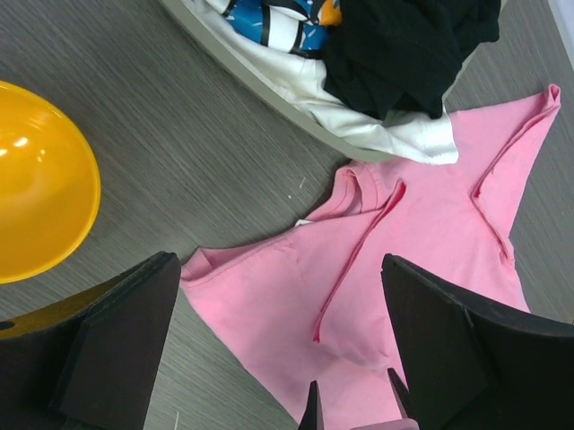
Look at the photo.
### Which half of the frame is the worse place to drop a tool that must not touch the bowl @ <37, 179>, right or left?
left

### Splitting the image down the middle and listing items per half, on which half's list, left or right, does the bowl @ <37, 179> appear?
left

